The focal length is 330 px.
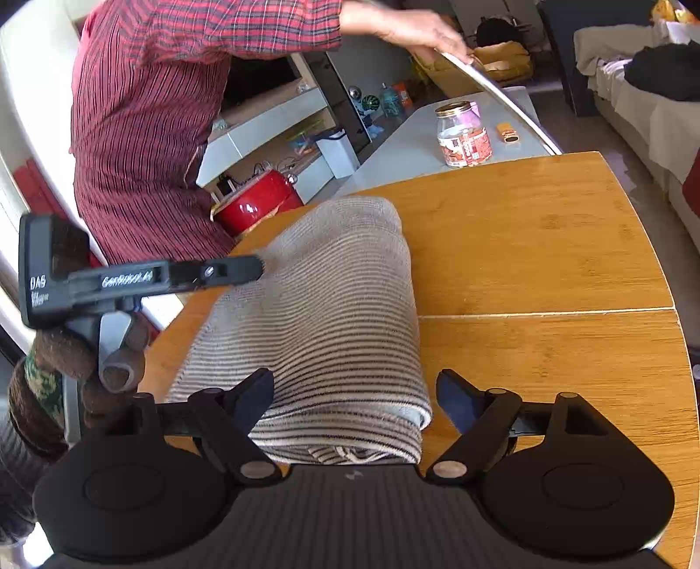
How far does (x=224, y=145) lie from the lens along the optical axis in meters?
1.752

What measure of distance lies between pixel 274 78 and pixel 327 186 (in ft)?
3.358

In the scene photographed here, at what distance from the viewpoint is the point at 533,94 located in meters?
2.373

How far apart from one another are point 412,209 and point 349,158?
7.136 ft

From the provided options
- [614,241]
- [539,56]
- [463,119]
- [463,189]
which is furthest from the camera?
[539,56]

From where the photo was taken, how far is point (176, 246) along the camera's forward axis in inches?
24.24

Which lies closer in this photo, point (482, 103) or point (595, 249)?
point (595, 249)

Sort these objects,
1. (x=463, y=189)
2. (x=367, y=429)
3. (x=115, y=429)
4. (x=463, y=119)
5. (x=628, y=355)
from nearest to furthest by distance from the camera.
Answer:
(x=115, y=429) < (x=367, y=429) < (x=628, y=355) < (x=463, y=189) < (x=463, y=119)

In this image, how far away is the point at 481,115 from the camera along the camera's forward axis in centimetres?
98.1

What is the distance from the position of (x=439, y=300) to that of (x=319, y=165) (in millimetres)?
2412

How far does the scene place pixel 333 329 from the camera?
5.42 inches

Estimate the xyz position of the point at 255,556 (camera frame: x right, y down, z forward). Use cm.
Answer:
(-1.5, 3.9, 3.5)

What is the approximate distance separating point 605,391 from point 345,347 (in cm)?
14.5

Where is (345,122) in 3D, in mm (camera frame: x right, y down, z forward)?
(-84, -1611, 2705)

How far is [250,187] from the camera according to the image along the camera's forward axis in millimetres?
818

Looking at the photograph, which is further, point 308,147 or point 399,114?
point 399,114

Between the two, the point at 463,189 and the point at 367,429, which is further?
the point at 463,189

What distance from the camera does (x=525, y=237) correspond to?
0.836 feet

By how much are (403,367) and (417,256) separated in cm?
19.7

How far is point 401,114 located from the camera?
362.2 centimetres

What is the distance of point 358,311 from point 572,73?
245.0 centimetres

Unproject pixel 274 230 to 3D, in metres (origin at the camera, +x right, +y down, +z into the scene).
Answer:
(-0.139, -0.118, 0.552)

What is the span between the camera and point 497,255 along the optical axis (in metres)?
0.254
